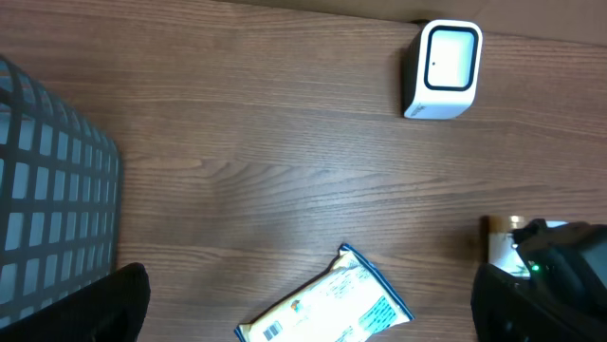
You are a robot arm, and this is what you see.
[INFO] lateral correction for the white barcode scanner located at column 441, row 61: right by 18.5 centimetres
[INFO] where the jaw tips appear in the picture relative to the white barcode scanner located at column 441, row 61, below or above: below
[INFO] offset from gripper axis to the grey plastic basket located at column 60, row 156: left by 21.6 centimetres, down by 3.4 centimetres
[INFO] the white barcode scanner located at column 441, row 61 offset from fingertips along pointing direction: 37.2 centimetres
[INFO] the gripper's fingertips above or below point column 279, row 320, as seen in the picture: above
